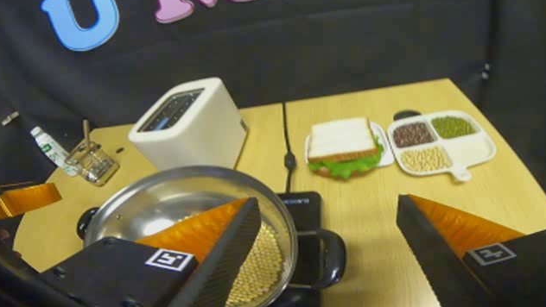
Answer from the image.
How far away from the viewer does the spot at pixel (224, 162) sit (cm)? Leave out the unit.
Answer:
44.6
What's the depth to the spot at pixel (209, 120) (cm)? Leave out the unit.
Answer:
42.1
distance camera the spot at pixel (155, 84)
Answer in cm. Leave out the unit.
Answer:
71.4
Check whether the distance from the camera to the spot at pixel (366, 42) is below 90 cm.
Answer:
yes
